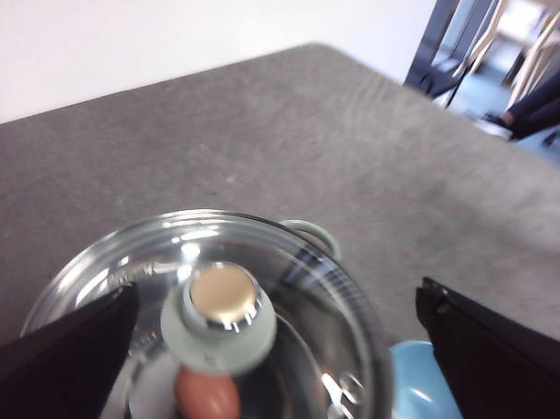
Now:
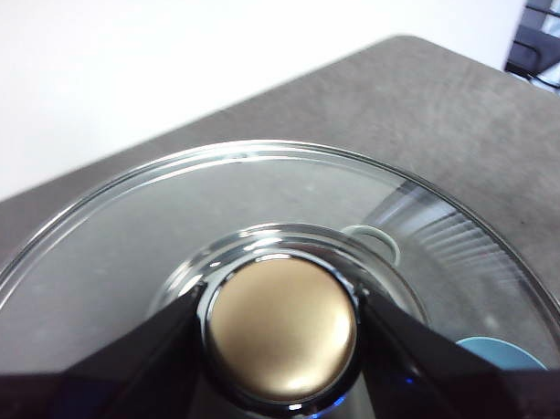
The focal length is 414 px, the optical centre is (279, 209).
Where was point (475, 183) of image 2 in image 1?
[392, 188]
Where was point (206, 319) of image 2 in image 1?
moved
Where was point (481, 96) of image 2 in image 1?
[393, 108]
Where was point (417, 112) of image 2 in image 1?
[335, 117]
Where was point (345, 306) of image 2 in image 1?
moved
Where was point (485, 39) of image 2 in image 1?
[388, 62]
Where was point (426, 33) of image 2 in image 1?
[340, 46]
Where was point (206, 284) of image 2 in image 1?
moved
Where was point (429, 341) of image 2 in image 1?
on the gripper
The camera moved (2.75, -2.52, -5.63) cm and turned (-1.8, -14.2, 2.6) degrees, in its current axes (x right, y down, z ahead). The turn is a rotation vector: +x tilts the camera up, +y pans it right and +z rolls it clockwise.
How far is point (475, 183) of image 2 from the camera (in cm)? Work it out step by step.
Match in image 1: (392, 188)
Lens distortion: small
Without the rotation = (392, 188) rotated by (1.8, 14.2, -2.6) degrees = (512, 164)
Parallax in x = 512 - 475 = 37 px
Pixels from centre = 512 - 279 = 233 px
Depth = (focal length · move right - pixels from centre · move ahead) / parallax = (414 · 2.75 - 233 · (-5.63)) / 37 = (1138.5 - (-1311.79)) / 37 = 2450.29 / 37 = 66.2 cm
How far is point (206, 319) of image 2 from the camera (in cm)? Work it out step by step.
Match in image 1: it moved, so can't triangulate
Depth by eye ≈ 10.0 cm
